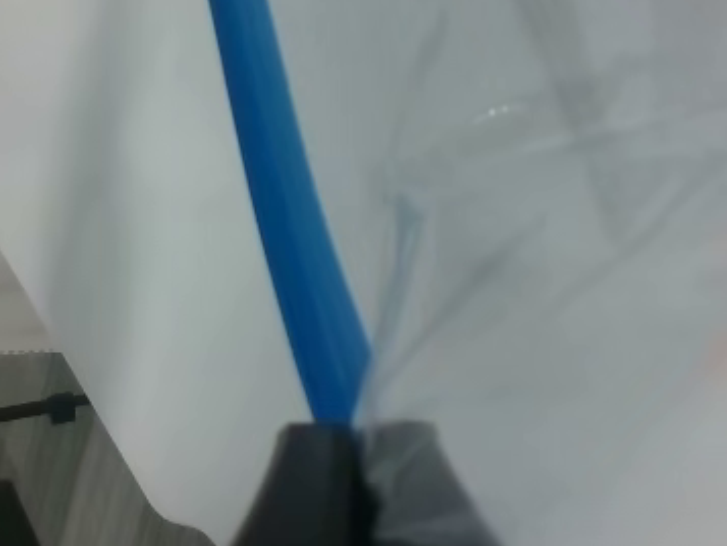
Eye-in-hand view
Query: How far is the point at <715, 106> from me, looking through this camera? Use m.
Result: 0.340 m.
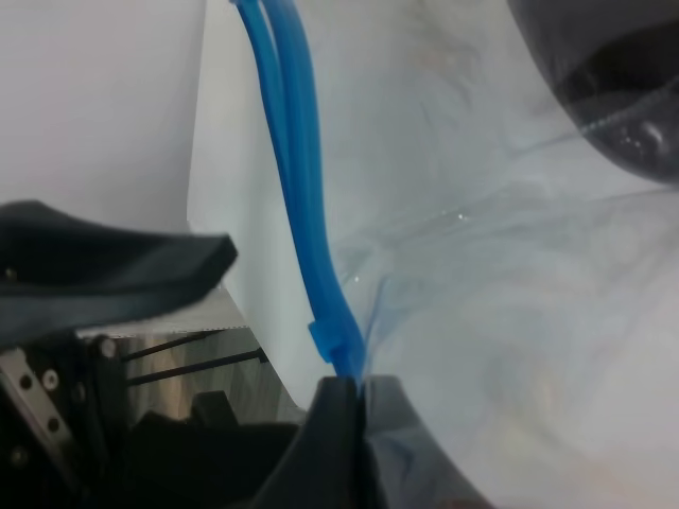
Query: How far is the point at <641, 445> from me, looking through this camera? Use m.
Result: 0.265 m.
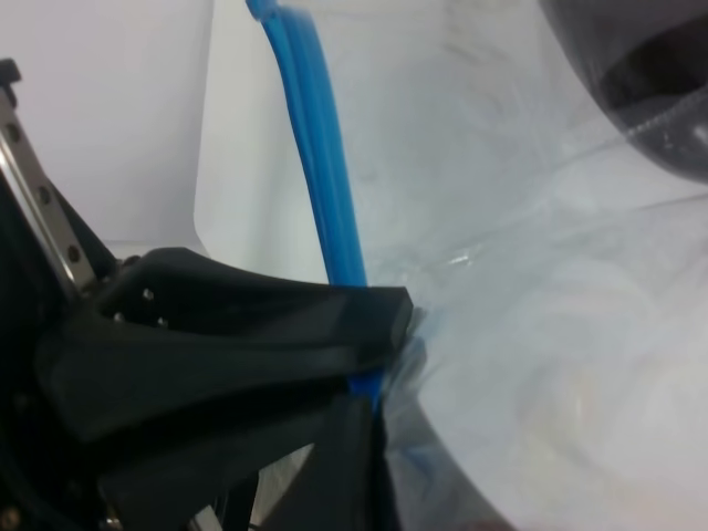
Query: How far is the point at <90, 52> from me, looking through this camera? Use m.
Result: 0.788 m.
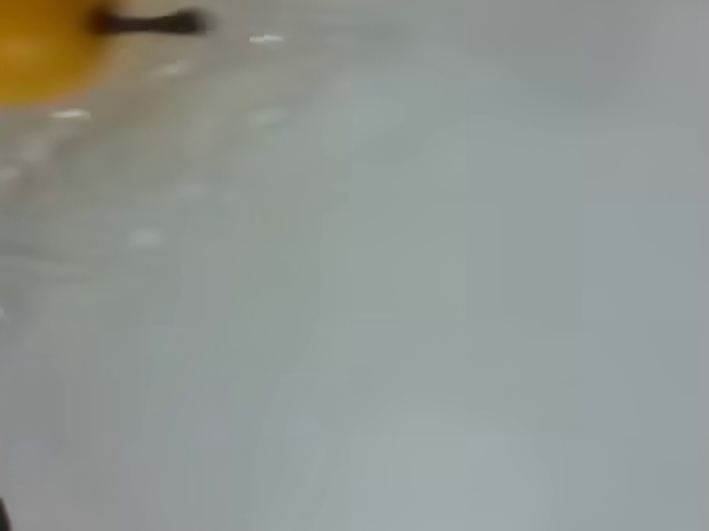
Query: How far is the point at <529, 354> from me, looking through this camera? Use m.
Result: 0.256 m.
